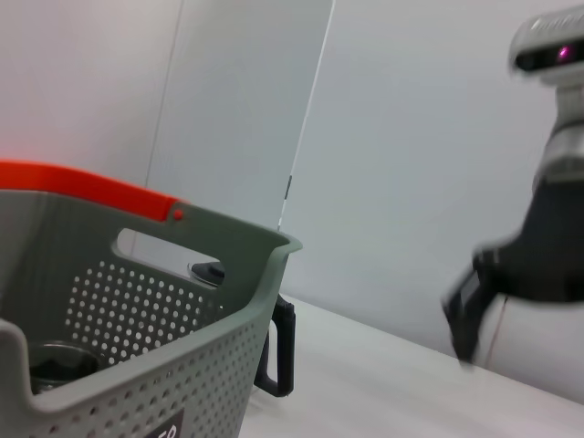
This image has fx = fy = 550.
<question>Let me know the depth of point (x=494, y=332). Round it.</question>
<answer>90 centimetres</answer>
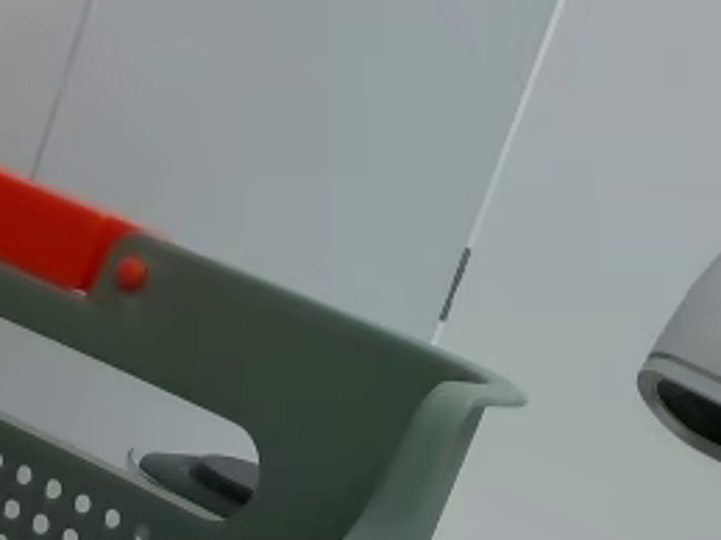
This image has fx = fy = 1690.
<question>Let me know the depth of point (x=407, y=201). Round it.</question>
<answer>89 centimetres</answer>
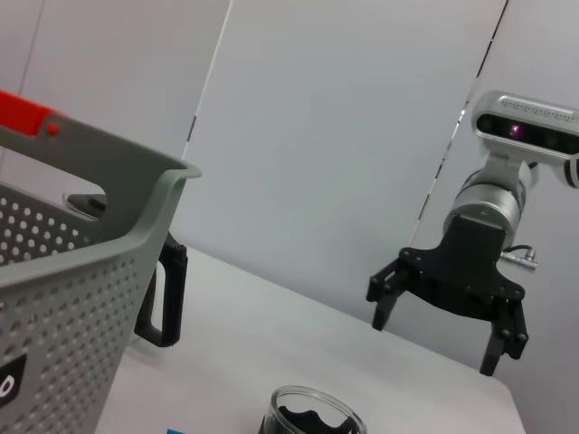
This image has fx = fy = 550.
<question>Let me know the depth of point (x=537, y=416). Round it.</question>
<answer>86 centimetres</answer>
